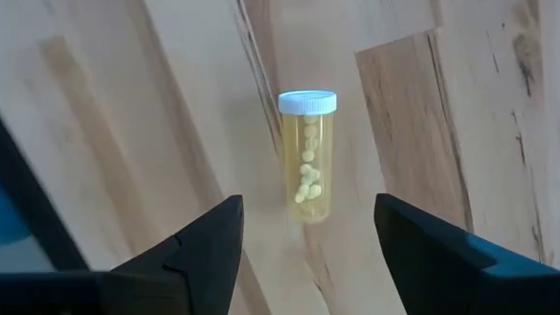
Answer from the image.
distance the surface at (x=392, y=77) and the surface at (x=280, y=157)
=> about 7.0 centimeters
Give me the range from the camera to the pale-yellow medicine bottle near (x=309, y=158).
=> about 15.7 centimeters
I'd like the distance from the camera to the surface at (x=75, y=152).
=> about 16.9 centimeters
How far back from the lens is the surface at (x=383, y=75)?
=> about 15.3 centimeters
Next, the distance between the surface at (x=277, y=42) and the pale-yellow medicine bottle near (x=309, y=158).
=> about 5.9 centimeters
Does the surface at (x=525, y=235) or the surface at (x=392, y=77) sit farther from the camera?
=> the surface at (x=525, y=235)
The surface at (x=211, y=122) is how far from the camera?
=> about 16.2 centimeters
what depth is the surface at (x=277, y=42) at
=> about 14.9 centimeters
